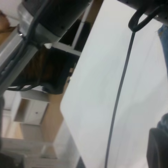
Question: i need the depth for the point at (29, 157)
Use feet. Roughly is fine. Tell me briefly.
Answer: Depth: 5 feet.

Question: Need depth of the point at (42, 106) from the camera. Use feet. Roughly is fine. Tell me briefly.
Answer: Maybe 10 feet.

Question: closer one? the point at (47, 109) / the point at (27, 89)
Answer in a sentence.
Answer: The point at (27, 89) is nearer.

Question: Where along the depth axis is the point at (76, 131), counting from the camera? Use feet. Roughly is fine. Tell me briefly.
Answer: 2 feet.

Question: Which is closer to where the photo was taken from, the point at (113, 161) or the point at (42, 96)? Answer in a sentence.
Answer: The point at (113, 161) is in front.

